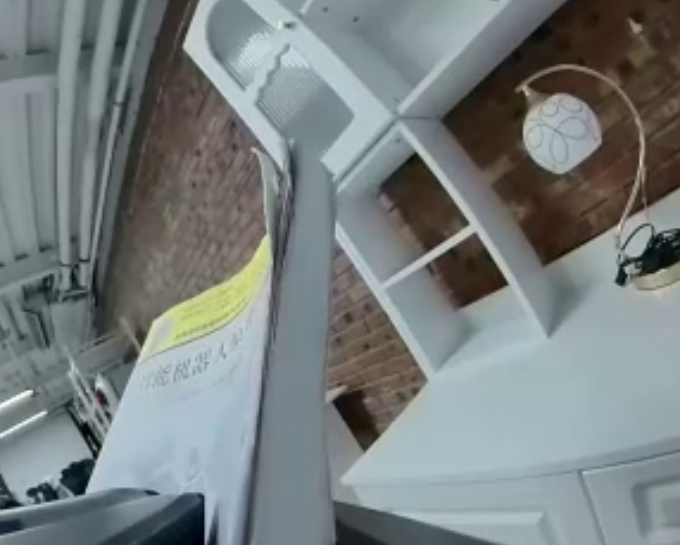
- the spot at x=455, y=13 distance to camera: 77cm
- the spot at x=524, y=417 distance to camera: 51cm
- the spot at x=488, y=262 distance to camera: 101cm
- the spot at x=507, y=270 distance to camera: 68cm
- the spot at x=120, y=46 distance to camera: 145cm
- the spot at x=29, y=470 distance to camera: 261cm
